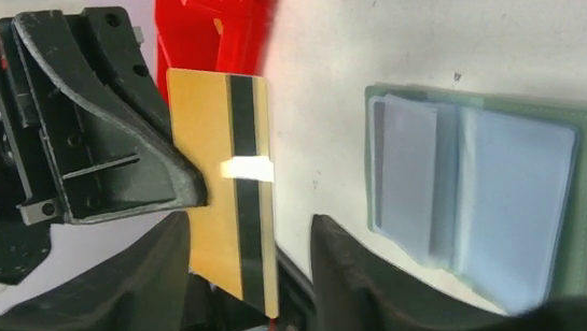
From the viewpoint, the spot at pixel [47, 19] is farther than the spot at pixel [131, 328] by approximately 0.13 metres.
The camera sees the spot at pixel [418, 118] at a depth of 0.27 metres.
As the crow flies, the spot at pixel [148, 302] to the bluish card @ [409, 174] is 0.23 metres.
